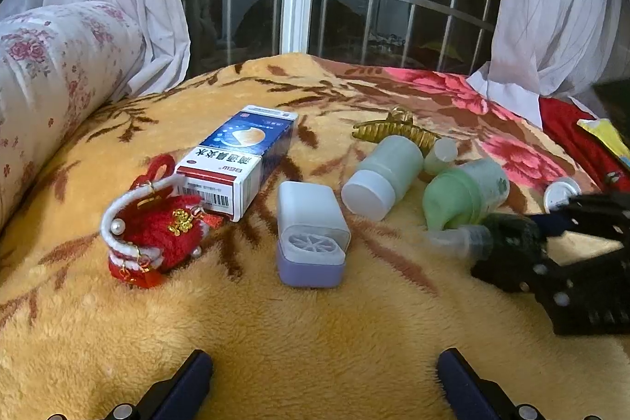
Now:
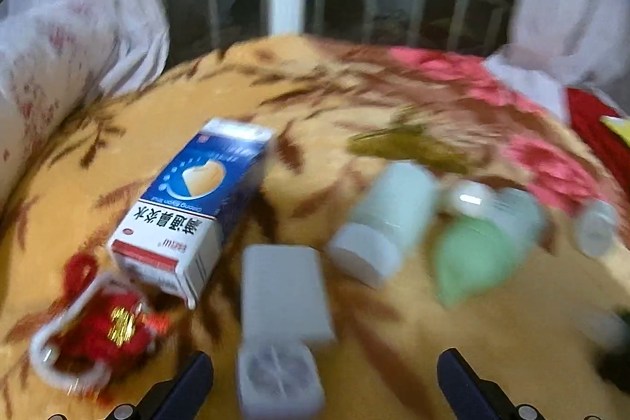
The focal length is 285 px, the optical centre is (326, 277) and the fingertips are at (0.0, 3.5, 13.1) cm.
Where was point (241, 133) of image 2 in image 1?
[273, 114]
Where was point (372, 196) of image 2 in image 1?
[375, 154]
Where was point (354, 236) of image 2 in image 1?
[362, 175]
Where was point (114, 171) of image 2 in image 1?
[155, 143]
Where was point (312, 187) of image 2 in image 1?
[326, 157]
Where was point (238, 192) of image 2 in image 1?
[274, 150]
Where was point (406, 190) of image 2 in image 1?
[398, 151]
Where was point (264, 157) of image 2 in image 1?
[291, 133]
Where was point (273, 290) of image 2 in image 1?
[304, 204]
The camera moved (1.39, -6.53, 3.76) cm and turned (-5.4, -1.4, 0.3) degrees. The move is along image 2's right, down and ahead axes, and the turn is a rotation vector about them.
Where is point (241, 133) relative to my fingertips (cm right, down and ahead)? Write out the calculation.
Same point in image 1: (273, 114)
Lens distortion: too large to triangulate
Estimated depth ≈ 15.8 cm
Right of the camera ≈ -5.3 cm
Down from the camera ≈ -9.0 cm
From the fingertips = (right, down, depth) - fingertips = (-5.3, -9.0, 15.8) - (0.0, 3.5, 13.1) = (-5.3, -12.5, 2.7) cm
Between the fingers? no
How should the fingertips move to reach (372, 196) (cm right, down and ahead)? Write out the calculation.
Same point in image 1: (375, 154)
Lens distortion: too large to triangulate
Estimated depth ≈ 14.5 cm
Right of the camera ≈ 2.5 cm
Down from the camera ≈ -4.3 cm
From the fingertips = (right, down, depth) - fingertips = (2.5, -4.3, 14.5) - (0.0, 3.5, 13.1) = (2.5, -7.8, 1.4) cm
Between the fingers? no
